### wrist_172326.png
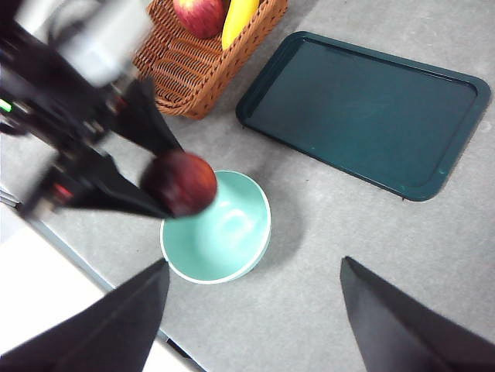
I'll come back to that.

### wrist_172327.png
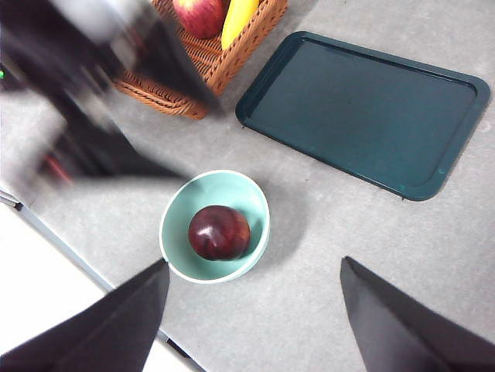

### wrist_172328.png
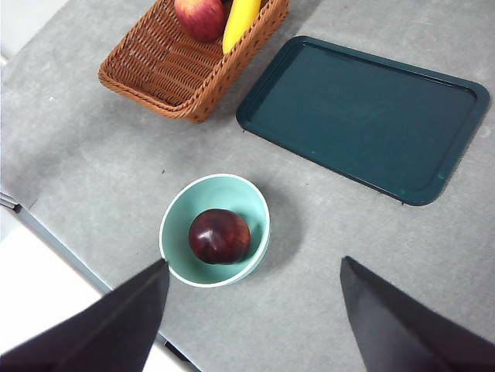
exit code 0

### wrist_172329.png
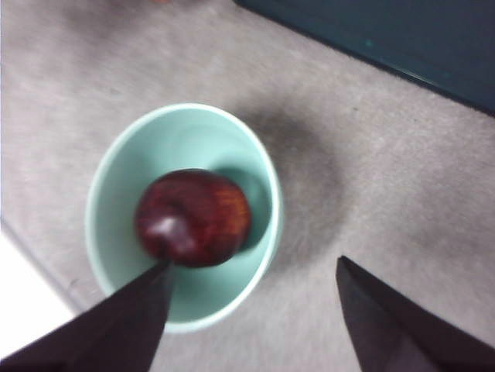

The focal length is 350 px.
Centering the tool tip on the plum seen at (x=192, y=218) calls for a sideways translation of 3.3 centimeters left.
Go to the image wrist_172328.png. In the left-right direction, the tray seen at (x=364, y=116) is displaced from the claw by 13.1 centimeters right.
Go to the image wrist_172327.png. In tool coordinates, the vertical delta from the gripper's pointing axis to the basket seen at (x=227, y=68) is 4.8 centimeters up.
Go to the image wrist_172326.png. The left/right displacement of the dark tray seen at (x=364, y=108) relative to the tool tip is 13.2 centimeters right.
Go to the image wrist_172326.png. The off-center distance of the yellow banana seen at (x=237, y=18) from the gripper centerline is 2.1 centimeters left.
